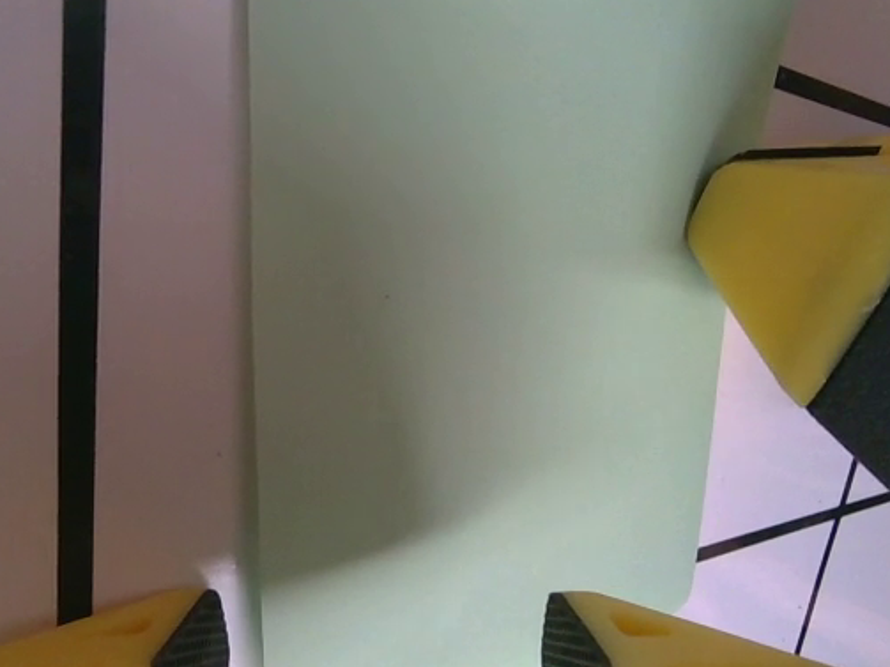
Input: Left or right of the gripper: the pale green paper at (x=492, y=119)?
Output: right
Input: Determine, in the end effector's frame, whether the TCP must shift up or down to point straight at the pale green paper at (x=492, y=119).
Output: up
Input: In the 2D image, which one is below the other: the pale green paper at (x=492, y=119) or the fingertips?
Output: the fingertips
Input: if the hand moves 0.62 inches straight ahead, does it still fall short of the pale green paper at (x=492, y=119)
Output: yes
